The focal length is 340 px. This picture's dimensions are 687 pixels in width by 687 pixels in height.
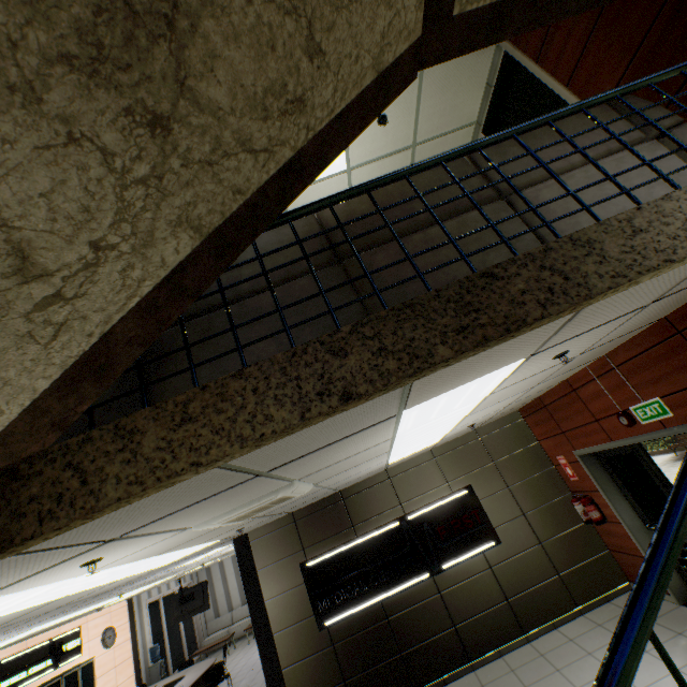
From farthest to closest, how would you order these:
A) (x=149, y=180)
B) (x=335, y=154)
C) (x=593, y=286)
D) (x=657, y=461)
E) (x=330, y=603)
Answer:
(x=657, y=461), (x=330, y=603), (x=335, y=154), (x=593, y=286), (x=149, y=180)

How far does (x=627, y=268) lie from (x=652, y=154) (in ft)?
4.33

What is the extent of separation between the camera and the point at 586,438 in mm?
5379

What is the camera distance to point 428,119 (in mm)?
4578

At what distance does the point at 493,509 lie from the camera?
642cm

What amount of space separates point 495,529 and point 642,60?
670 centimetres

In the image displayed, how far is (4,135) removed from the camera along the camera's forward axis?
2.76ft

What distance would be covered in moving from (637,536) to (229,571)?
1744cm

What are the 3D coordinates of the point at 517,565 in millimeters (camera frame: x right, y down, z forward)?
(3063, 3892, 6031)

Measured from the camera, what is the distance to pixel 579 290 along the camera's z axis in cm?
137

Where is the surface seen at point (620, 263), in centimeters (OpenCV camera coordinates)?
(114, -33, 141)

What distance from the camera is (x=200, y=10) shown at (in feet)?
3.40

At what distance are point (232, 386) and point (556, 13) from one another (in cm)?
310

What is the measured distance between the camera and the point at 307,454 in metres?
2.30

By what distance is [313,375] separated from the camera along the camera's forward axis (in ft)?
4.36

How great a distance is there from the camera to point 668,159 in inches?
81.4

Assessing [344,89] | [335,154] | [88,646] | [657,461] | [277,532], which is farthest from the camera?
[657,461]

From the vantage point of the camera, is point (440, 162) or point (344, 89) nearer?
point (344, 89)

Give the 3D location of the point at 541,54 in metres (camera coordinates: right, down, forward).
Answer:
(2.08, -3.04, 3.61)

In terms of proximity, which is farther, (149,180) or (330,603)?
(330,603)

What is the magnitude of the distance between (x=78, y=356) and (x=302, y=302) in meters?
0.97

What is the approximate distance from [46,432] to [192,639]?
63.6 feet
